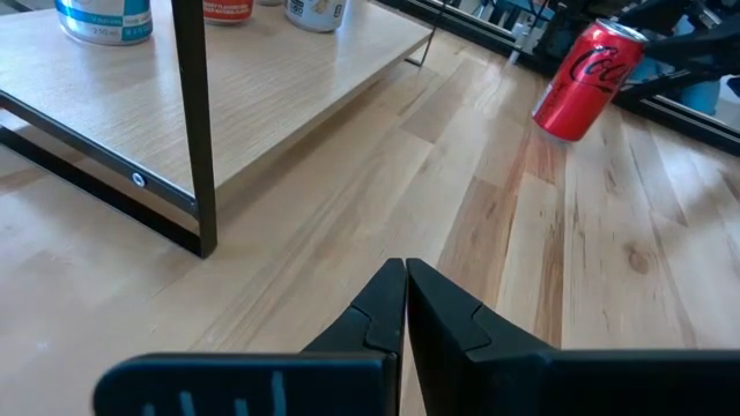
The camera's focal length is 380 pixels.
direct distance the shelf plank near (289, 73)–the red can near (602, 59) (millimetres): 300
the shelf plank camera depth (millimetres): 282
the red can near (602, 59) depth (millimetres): 361
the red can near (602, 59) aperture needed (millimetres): 61
